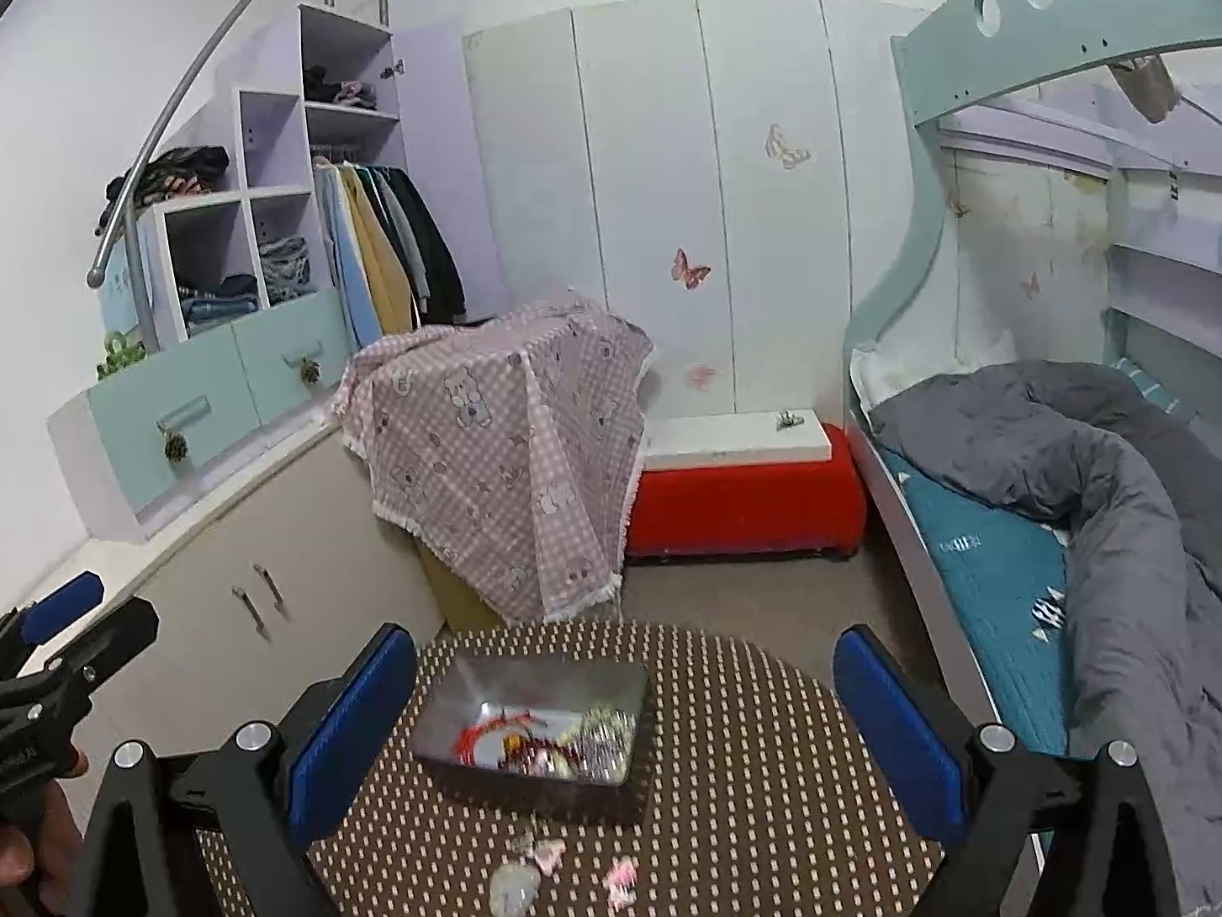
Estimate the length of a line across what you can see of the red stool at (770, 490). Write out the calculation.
True size: about 66.7 cm
Edge pixels: (637, 492), (862, 489)
Apparent size = sqrt((862 - 637)^2 + (492 - 489)^2) = 225 px
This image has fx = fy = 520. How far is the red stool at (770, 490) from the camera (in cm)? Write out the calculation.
Distance = focal length * true size / apparent size = 520 * 66.7 / 225 = 154.2 cm
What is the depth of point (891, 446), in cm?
125.3
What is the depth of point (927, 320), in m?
1.442
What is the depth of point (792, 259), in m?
1.460
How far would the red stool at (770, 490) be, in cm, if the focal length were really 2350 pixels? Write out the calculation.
Distance = focal length * true size / apparent size = 2350 * 66.7 / 225 = 696.6 cm
